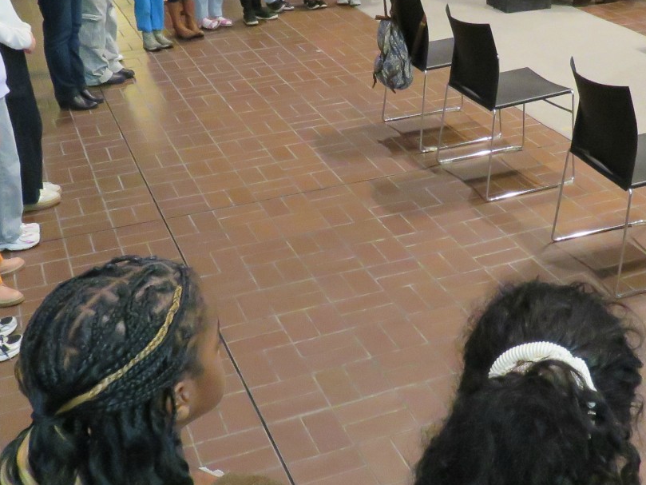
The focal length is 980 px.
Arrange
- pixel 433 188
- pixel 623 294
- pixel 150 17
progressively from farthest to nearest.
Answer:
pixel 150 17
pixel 433 188
pixel 623 294

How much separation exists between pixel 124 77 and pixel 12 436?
13.0 ft

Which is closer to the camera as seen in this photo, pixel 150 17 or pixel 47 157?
pixel 47 157

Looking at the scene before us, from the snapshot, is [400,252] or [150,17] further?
[150,17]

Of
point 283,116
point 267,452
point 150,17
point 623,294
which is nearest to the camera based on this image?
point 267,452

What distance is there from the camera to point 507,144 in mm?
5475

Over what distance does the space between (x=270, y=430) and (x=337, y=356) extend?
0.47 m

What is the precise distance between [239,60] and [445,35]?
1577 millimetres

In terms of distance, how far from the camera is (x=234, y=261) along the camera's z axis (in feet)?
14.5

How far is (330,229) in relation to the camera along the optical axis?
15.3ft

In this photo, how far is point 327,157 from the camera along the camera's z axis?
548cm

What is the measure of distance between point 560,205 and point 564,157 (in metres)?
0.75

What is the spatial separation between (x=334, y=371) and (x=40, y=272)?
157 centimetres

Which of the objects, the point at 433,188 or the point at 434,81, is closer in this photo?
the point at 433,188

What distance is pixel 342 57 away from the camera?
730 cm

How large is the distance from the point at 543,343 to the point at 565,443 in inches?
6.7

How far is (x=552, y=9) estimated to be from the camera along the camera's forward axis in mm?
8114

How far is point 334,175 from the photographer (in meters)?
5.23

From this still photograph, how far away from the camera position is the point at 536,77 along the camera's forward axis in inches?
200

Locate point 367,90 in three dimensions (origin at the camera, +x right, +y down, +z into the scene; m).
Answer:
(0.31, -1.01, 6.50)

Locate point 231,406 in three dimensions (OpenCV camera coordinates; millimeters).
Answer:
(-305, 567, 3467)

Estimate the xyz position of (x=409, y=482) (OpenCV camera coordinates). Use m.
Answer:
(0.28, 0.75, 3.06)

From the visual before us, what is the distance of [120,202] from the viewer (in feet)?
16.8
